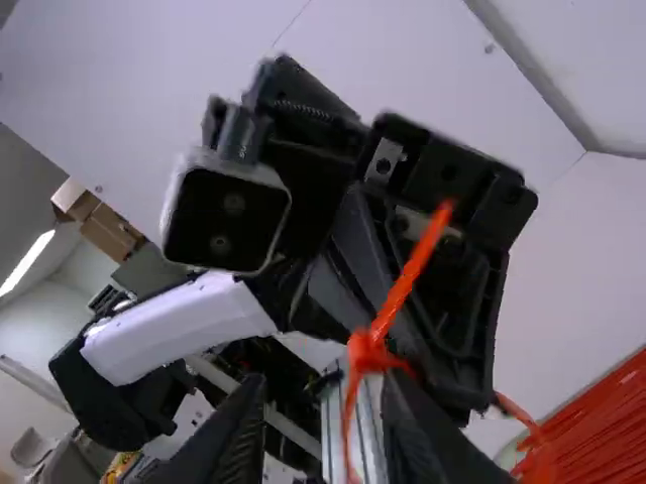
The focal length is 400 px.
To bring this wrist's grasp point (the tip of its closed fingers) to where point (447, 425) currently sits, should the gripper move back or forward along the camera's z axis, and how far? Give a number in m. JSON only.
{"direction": "back", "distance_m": 0.029}

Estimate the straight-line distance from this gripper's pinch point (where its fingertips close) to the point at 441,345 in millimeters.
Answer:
32

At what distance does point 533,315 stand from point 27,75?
1.00 metres

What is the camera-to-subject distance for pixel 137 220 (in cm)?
83.3

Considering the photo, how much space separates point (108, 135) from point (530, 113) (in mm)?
842

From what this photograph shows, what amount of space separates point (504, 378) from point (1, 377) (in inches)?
159.11

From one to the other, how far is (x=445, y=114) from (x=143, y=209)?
647 mm

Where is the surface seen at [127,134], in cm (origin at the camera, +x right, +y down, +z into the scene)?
(-38.9, -22.2, 77.7)

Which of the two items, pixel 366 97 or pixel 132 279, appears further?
pixel 132 279

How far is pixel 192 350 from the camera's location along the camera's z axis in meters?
0.32

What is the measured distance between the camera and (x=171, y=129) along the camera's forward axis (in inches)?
30.55

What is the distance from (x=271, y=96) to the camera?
8.12 inches

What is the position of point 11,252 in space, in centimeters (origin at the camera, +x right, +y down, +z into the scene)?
(-297.3, 5.6, 372.3)

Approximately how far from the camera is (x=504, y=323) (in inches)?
26.46

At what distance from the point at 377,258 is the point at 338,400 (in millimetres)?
768

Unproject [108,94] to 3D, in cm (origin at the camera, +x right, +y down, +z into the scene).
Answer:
(-41.4, -29.3, 75.2)

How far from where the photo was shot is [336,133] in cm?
21.0

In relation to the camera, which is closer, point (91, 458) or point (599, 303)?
point (599, 303)

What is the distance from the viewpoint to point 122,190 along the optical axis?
0.81 m

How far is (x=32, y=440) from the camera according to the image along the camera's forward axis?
6.639 feet

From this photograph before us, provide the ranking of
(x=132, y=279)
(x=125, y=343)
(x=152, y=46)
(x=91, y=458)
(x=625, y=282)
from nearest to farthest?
(x=125, y=343)
(x=625, y=282)
(x=152, y=46)
(x=132, y=279)
(x=91, y=458)

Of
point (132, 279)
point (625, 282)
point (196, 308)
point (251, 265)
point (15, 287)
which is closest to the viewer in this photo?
point (251, 265)

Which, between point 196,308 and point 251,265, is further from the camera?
point 196,308

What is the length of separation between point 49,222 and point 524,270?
4.61 m

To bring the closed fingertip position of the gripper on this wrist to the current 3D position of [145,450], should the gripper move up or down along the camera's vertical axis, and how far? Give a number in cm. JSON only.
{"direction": "down", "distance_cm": 16.5}

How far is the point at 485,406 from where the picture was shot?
0.09m

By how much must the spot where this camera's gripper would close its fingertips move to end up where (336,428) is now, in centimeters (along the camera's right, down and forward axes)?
(2.3, 31.7, 66.9)
